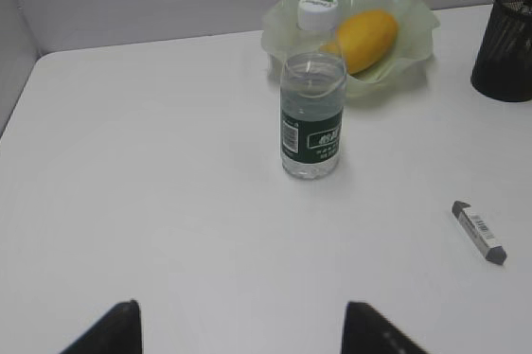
In the camera image, which way does the gripper travel when it goes straight from the rectangular eraser @ (478,231) over to the bottle @ (314,76): right or left? Answer: left
If someone pokes the right side of the rectangular eraser @ (478,231) from the camera's perspective, does it slide closer or farther with respect to the bottle @ (314,76)? Answer: closer
